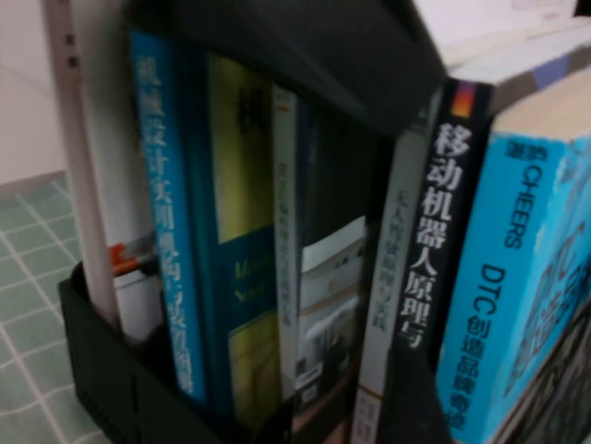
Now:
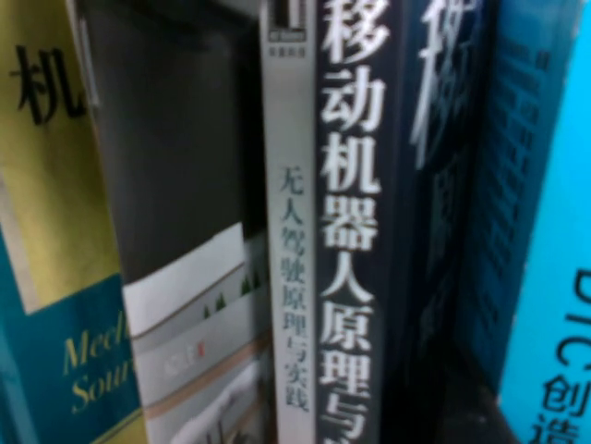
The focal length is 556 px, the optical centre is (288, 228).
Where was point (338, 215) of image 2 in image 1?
[426, 227]
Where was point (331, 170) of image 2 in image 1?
[426, 204]
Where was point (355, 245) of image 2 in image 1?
[432, 245]
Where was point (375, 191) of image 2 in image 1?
[448, 220]
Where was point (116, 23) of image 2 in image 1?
[325, 115]
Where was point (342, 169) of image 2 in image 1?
[432, 205]
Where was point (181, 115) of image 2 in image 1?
[346, 157]
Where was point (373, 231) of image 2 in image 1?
[443, 239]
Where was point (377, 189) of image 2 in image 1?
[449, 218]
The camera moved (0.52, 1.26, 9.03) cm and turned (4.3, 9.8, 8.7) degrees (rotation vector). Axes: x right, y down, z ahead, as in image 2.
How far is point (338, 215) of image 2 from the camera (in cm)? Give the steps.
In image 1: (426, 227)
Lens distortion: small
With the camera's turn undone = (426, 227) rotated by (-4.3, -9.8, -8.7) degrees = (330, 255)
Disparity in y = 255 − 215 = 40 px
Pixels from centre = 255 − 228 = 27 px
Depth = (focal length × move down − pixels from centre × move ahead) ÷ disparity = (556 × 1.26 − 27 × 9.03) ÷ 40 = (700.56 − 243.81) ÷ 40 = 456.75 ÷ 40 = 11.4 cm
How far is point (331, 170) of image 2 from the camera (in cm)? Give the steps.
In image 1: (426, 204)
Lens distortion: small
With the camera's turn undone = (426, 204) rotated by (-4.3, -9.8, -8.7) degrees = (327, 233)
Disparity in y = 233 − 170 = 63 px
Pixels from centre = 233 − 228 = 5 px
Depth = (focal length × move down − pixels from centre × move ahead) ÷ disparity = (556 × 1.26 − 5 × 9.03) ÷ 63 = (700.56 − 45.15) ÷ 63 = 655.41 ÷ 63 = 10.4 cm
